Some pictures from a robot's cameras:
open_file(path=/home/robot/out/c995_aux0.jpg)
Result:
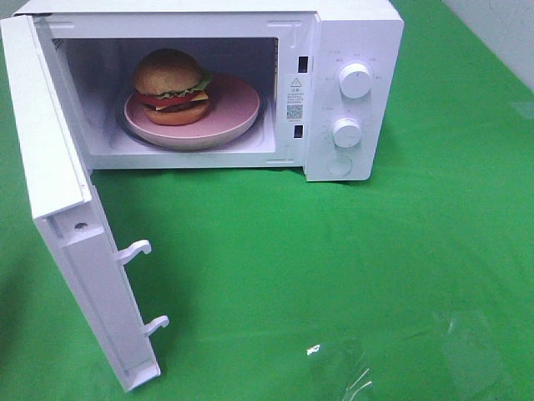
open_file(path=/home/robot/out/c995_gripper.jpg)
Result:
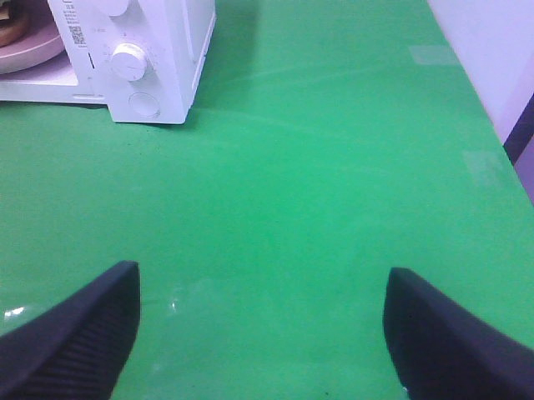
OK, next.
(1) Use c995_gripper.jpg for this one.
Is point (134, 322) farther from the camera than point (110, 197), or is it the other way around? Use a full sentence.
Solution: Depth comparison of point (134, 322) and point (110, 197): the farther is point (110, 197).
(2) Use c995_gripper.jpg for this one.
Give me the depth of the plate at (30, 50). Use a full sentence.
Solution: Along the camera's viewing axis, the plate at (30, 50) is 52.5 cm out.
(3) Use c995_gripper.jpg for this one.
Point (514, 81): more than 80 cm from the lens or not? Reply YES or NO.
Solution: NO.
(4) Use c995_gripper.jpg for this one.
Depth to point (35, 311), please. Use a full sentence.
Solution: Point (35, 311) has a depth from the camera of 38.2 cm.
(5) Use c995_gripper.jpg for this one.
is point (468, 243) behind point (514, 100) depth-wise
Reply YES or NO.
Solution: NO.
